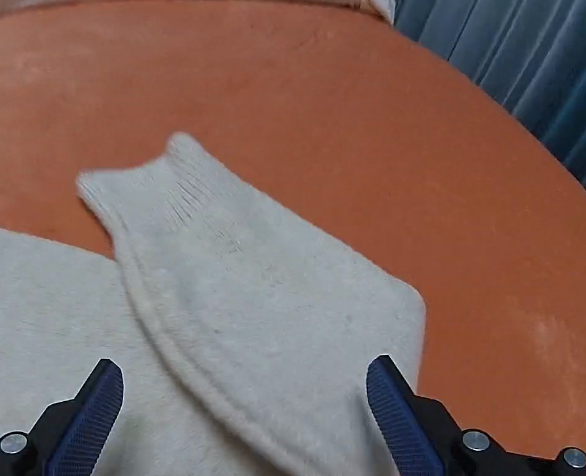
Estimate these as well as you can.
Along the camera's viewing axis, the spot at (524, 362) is 22.9 centimeters out.
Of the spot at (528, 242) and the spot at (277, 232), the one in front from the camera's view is the spot at (277, 232).
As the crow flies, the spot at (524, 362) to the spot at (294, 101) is 31.8 centimeters.
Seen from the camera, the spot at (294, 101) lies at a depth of 38.0 centimeters.
